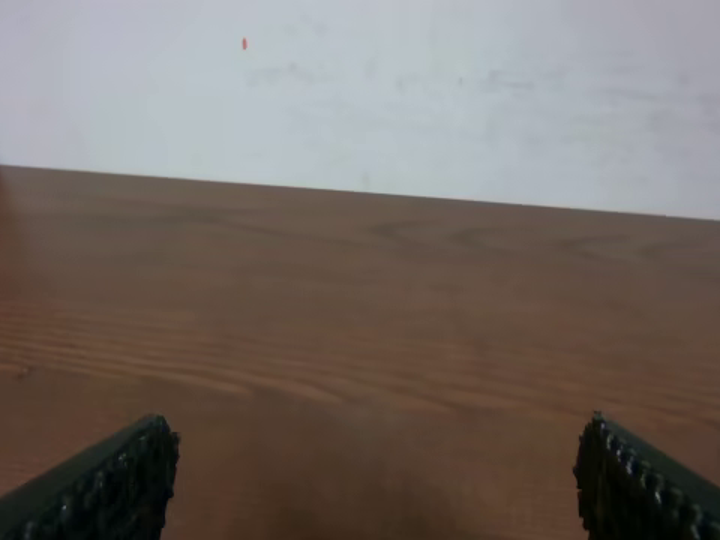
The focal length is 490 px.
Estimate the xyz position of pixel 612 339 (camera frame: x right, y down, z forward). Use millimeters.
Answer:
(203, 56, 381)

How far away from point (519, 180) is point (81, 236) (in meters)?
0.493

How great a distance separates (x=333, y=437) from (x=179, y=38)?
0.484 metres

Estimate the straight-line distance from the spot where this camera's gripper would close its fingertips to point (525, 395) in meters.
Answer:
0.263

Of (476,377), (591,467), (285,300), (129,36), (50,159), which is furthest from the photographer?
(50,159)

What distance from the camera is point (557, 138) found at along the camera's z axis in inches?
22.03

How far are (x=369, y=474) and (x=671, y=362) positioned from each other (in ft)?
0.825

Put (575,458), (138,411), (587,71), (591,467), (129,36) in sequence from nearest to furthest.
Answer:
(591,467) < (575,458) < (138,411) < (587,71) < (129,36)

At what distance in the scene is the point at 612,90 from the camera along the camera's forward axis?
52.7 centimetres

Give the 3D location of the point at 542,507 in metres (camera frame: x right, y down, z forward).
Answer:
(0.098, 0.128, 0.257)

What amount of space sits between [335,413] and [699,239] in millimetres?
481

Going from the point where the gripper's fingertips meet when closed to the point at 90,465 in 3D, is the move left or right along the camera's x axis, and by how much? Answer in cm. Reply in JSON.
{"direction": "left", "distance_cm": 4.3}

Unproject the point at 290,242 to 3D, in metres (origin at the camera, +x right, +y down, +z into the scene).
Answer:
(-0.071, -0.028, 0.505)

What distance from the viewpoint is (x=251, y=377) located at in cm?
33.8

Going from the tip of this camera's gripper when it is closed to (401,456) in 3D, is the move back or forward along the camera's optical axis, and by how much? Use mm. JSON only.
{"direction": "forward", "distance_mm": 189}

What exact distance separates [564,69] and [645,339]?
0.309 m

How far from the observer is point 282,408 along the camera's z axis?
0.315 metres

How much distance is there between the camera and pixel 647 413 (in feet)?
1.034

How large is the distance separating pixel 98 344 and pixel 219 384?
10.5 centimetres

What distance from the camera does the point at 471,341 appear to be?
37.6 centimetres

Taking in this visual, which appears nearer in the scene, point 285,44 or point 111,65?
point 285,44

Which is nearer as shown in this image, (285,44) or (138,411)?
(138,411)

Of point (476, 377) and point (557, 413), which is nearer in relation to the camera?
point (557, 413)

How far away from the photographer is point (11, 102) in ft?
2.035

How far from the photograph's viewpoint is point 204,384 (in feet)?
1.089

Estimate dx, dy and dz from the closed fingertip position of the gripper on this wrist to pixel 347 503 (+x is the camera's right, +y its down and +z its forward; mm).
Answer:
(-10, 90, 164)

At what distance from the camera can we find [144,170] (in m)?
0.642
